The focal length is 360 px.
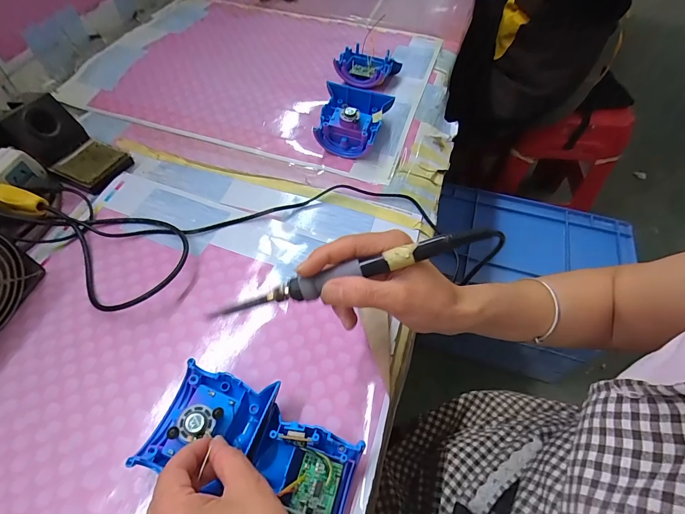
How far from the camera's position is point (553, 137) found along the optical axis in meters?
1.015

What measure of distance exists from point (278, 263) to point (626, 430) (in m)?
0.313

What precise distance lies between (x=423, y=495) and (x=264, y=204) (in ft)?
1.313

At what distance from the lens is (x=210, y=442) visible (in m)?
0.252

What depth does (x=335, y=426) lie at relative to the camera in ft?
0.987

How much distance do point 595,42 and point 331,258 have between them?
99.6 centimetres

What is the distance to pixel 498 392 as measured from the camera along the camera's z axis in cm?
47.8

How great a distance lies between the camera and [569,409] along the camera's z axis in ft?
1.490

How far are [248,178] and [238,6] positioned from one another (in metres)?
0.494

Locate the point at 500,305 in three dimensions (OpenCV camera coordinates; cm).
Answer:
(12.8, 3.9, 28.9)

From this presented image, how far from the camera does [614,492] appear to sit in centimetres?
18.6

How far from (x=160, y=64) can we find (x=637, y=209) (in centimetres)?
209.4

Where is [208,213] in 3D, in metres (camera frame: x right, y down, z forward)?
(-0.161, -0.053, 0.432)

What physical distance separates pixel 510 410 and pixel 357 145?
397 mm

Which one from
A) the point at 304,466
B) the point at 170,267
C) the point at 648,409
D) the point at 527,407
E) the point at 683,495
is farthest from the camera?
the point at 527,407

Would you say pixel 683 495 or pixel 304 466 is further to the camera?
pixel 304 466

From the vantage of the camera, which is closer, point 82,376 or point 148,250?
point 82,376

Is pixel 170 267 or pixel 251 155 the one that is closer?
pixel 170 267

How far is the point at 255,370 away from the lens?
0.327 m

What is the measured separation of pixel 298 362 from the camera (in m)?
0.333

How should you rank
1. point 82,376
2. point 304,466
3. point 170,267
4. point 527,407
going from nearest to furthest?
point 304,466 < point 82,376 < point 170,267 < point 527,407

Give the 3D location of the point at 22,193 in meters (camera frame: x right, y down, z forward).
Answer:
(-0.351, -0.069, 0.394)

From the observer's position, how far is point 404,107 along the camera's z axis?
0.528 metres
